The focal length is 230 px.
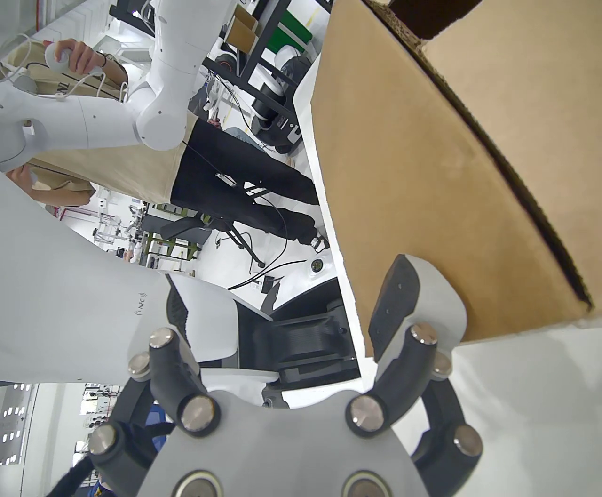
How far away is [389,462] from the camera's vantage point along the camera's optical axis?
0.060 meters

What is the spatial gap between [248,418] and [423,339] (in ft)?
0.180

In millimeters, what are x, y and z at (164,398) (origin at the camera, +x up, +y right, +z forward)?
(-42, -36, 65)

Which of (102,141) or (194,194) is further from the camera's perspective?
(194,194)

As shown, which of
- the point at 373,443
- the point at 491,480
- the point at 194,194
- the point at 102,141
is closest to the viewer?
the point at 373,443

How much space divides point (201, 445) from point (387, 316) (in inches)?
2.85

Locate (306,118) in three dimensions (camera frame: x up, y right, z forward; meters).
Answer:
(0.297, 0.032, 0.496)

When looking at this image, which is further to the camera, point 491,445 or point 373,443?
point 491,445

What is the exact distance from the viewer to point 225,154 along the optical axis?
904 mm

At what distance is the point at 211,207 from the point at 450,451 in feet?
3.217

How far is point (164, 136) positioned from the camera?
455 mm

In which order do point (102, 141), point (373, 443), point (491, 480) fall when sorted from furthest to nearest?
point (102, 141)
point (491, 480)
point (373, 443)

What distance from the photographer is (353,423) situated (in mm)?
62

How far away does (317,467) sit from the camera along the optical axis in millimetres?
60

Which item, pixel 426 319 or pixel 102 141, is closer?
pixel 426 319

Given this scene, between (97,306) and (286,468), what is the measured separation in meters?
0.380

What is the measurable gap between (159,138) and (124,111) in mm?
71

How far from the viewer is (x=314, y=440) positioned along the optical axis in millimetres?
62

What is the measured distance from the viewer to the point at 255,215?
103.4cm

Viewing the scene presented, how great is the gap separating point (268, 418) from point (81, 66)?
3.013 feet

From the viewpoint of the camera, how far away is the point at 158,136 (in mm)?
449

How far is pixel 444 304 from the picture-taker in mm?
72

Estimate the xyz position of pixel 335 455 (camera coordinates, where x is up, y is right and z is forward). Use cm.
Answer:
(-5.5, 1.2, 6.1)
